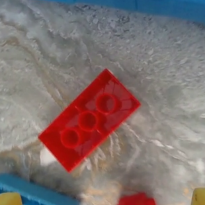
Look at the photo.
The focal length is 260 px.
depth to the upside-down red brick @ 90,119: 169 mm
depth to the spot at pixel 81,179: 189 mm
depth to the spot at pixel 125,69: 185 mm
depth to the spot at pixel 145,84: 182 mm
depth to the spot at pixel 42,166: 195 mm
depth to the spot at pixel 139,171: 182 mm
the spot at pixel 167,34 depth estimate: 180 mm
